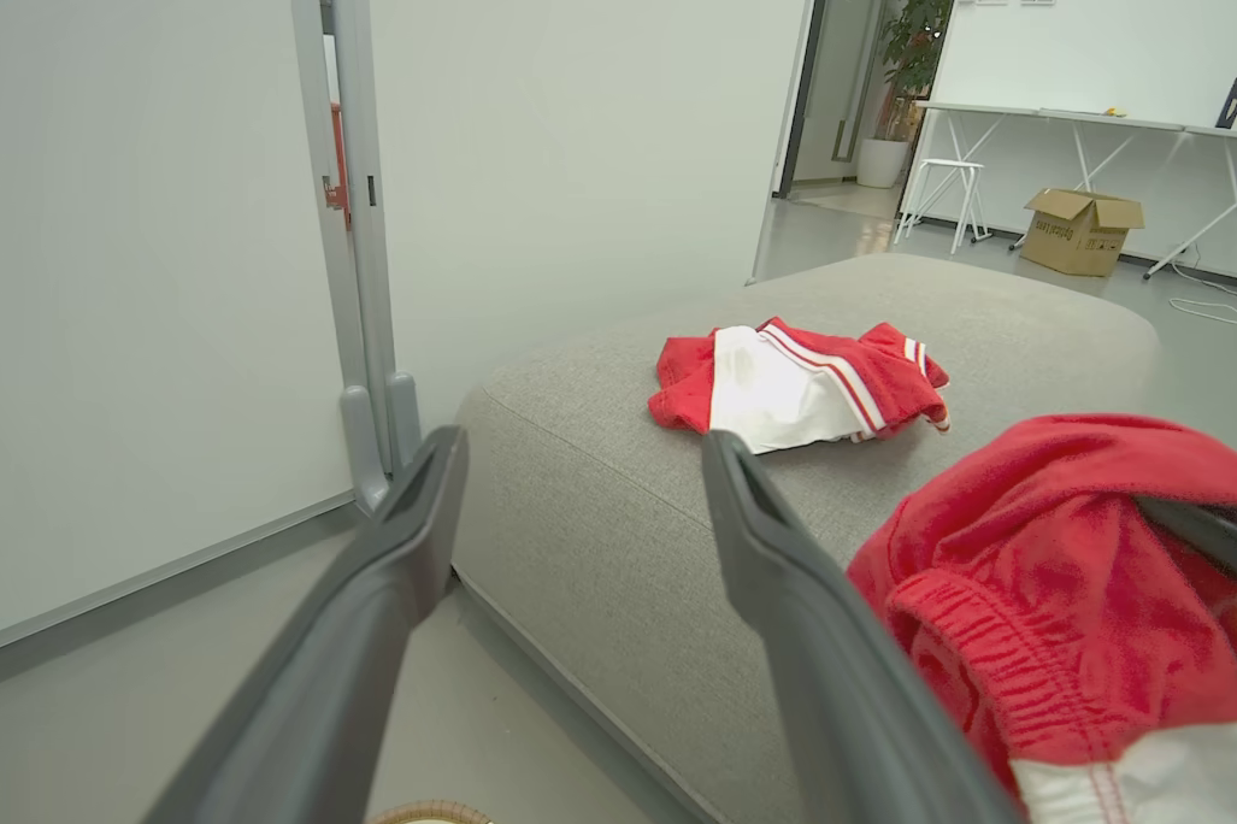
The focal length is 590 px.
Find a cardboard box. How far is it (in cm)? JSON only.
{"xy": [1083, 221], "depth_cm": 250.4}
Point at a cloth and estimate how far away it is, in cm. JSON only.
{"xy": [778, 383], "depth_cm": 47.3}
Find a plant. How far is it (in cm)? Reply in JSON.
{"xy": [912, 31], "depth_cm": 407.7}
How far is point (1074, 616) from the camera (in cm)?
13.1
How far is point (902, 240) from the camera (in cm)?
314.7
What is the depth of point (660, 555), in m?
0.438
